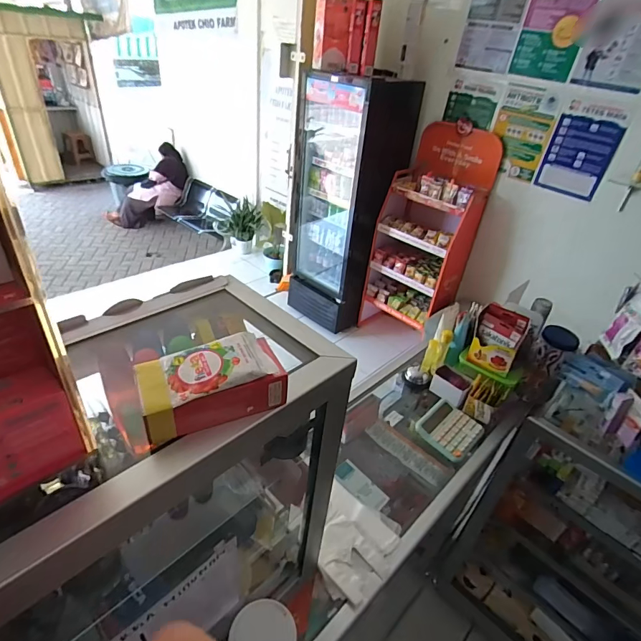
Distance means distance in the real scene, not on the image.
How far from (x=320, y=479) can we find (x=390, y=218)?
245.6 cm

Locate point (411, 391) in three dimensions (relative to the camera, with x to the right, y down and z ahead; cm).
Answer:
(30.3, 23.4, 134.7)

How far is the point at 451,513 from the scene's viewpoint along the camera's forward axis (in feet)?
5.073

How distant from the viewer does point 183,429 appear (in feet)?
1.148

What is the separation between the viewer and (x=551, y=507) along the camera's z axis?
4.253 feet

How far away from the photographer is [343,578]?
723 millimetres

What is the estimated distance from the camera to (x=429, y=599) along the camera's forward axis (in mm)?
1621

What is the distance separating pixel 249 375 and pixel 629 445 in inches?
43.27

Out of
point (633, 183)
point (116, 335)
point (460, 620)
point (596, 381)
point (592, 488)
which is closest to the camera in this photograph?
point (116, 335)

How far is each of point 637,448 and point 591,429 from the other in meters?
0.278

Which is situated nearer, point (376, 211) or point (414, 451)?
point (414, 451)

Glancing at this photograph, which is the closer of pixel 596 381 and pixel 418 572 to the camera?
pixel 596 381

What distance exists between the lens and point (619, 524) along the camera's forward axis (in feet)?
3.783

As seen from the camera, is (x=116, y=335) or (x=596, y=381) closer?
(x=116, y=335)

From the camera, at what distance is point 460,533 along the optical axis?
1554mm

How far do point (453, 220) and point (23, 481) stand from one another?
8.340 feet

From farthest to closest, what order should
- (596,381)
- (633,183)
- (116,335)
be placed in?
(633,183) → (596,381) → (116,335)

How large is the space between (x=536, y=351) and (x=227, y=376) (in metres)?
1.010

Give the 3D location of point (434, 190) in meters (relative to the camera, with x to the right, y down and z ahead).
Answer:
(0.719, -0.824, 2.570)

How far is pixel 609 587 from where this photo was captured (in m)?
1.265

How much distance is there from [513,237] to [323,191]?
1293 mm

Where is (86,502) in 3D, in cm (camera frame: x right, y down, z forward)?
(-17.6, 13.8, 30.6)

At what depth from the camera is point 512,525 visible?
4.689 ft
